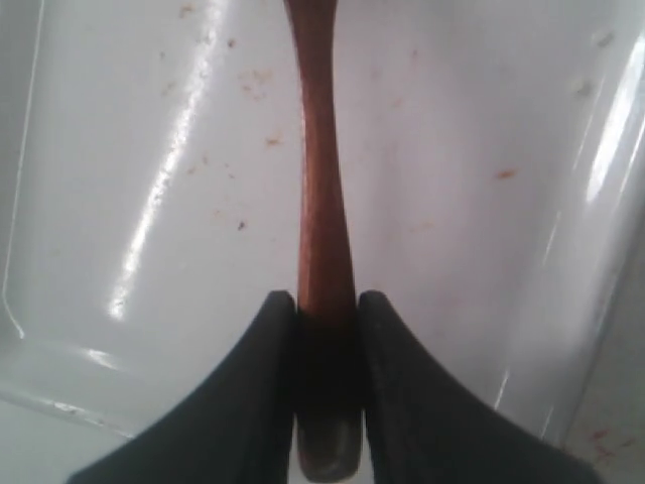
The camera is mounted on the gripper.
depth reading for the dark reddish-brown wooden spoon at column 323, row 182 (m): 0.108
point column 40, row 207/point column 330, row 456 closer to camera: point column 330, row 456
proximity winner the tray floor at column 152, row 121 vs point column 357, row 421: point column 357, row 421
